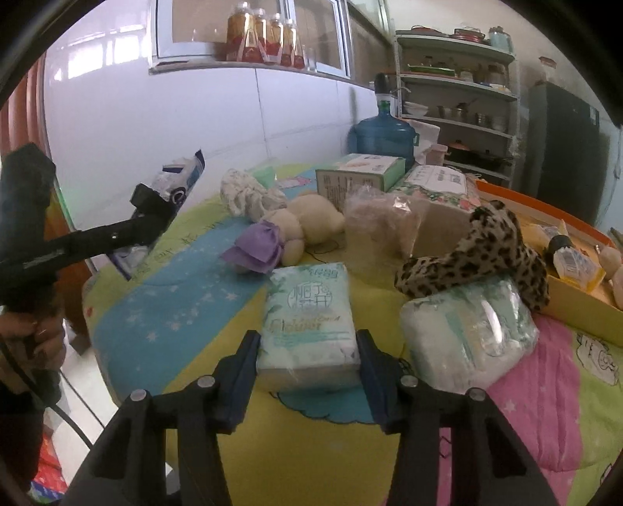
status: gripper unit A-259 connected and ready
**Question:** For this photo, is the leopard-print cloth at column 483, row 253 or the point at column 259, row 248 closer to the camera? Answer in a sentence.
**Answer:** It looks like the leopard-print cloth is nearer.

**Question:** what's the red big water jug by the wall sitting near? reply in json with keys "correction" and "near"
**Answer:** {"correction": "the jug is blue, not red", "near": "a white and green box"}

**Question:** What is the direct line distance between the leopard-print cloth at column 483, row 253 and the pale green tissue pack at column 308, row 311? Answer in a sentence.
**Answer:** I'd say 0.095m.

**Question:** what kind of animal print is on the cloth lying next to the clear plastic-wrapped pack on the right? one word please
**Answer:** leopard

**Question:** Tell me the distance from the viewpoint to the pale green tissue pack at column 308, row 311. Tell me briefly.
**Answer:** Estimated at 0.121m.

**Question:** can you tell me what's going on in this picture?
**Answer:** a two-jawed black gripper is lined up with a pale green and white soft pack on a colorful cloth-covered table, with boxes, plastic-wrapped packs and a blue jug around it and another gripper held at the left.

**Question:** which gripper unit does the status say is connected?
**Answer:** the connected gripper unit is A-259.

